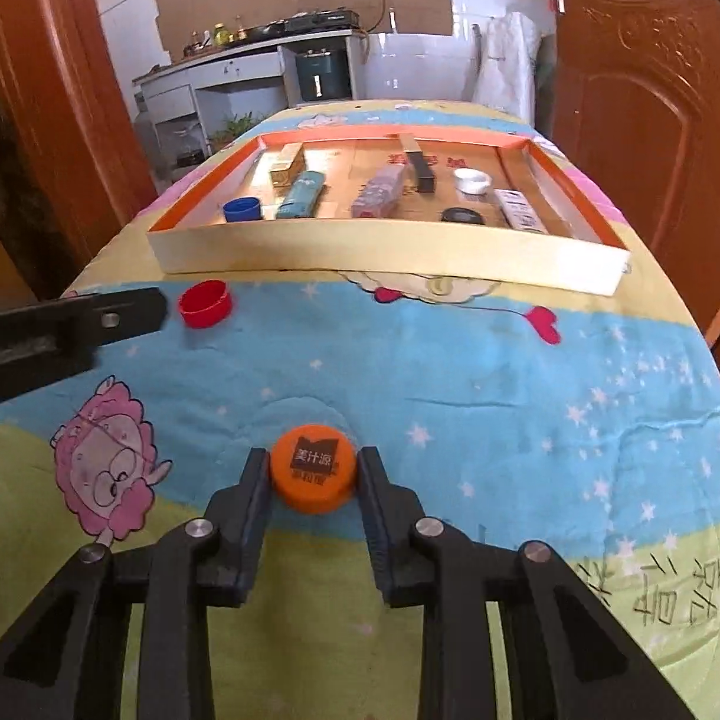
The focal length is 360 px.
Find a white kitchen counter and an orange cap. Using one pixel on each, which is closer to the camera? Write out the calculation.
White kitchen counter: at (229, 71), depth ≈ 128.8 cm
Orange cap: at (313, 475), depth ≈ 11.2 cm
Compare the depths: 11.2 < 128.8
Closer to the camera: orange cap
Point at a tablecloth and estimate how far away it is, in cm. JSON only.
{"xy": [466, 366], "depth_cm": 14.8}
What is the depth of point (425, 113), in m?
0.470
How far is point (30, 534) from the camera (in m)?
0.119
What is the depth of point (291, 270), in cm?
21.0
